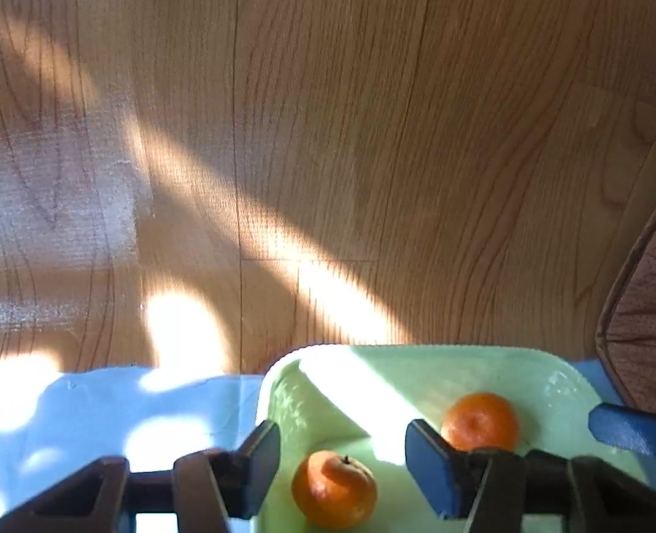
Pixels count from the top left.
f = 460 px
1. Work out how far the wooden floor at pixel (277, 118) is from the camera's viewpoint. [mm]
230
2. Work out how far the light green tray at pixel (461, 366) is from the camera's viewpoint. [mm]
231
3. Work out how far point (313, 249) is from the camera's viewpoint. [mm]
285
